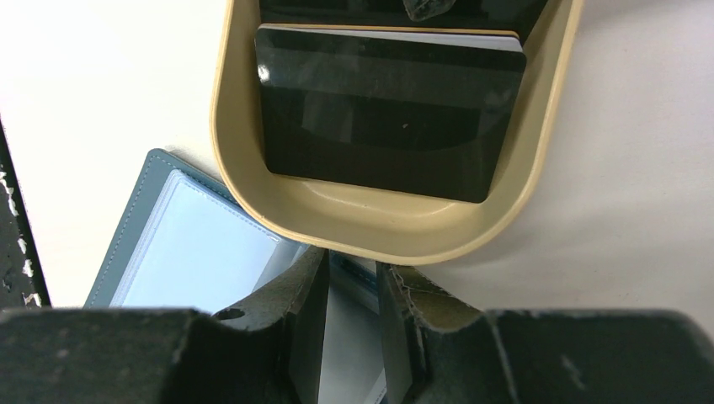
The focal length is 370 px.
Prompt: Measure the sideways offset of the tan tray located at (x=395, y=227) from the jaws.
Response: 1.7 centimetres to the right

